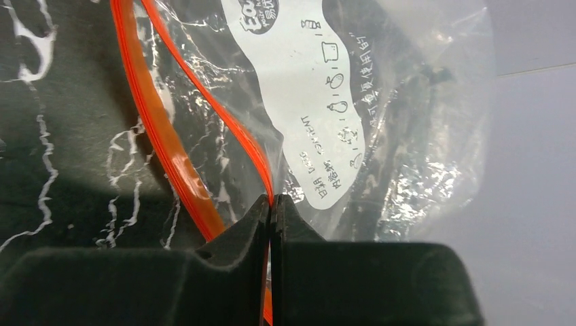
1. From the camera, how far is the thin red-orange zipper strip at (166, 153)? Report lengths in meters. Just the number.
0.151
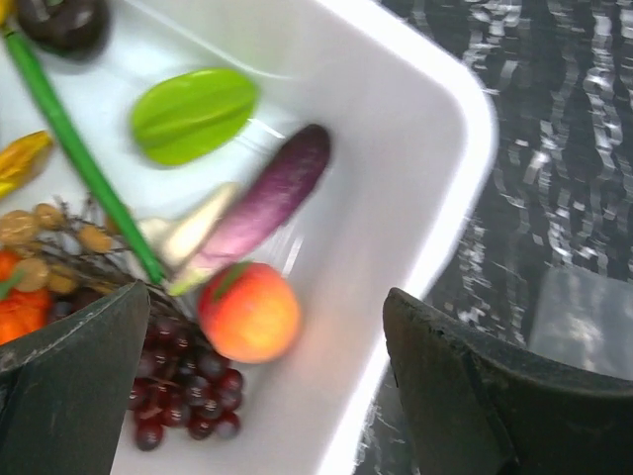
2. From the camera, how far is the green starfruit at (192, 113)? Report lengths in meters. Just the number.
0.293
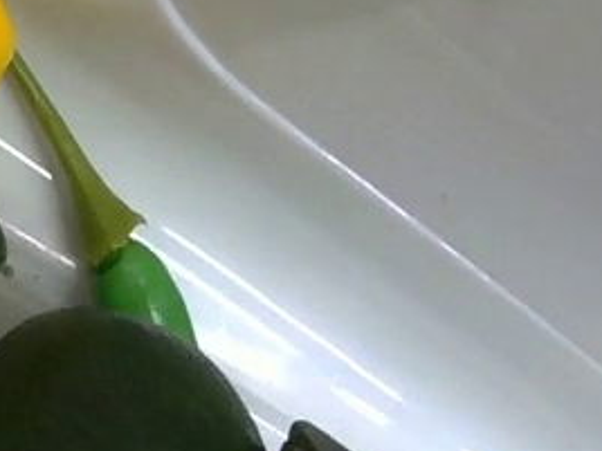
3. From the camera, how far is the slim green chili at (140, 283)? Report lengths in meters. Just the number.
0.165
